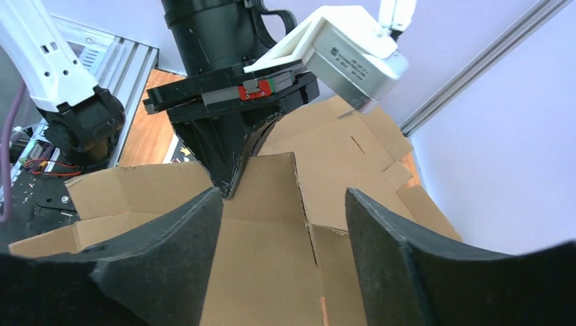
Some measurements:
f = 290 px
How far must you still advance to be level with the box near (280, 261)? 5 millimetres
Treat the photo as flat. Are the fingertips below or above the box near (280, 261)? above
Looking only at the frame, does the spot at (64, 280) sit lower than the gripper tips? yes
